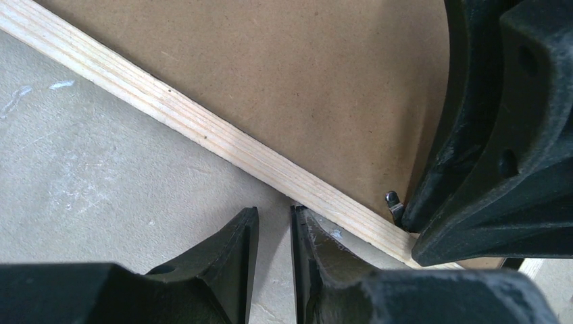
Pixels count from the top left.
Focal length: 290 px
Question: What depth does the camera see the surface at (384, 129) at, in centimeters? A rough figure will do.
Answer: The camera is 15 cm from the surface at (384, 129).

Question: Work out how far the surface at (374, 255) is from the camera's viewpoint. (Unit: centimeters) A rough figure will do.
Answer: It's roughly 17 cm from the lens.

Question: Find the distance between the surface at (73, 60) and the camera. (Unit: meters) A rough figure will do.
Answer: The surface at (73, 60) sits about 0.11 m away.

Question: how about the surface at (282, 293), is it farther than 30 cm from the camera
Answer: No

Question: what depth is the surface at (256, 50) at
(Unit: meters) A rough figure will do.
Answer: Estimated at 0.14 m.

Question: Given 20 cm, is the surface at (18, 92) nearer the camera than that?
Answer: Yes

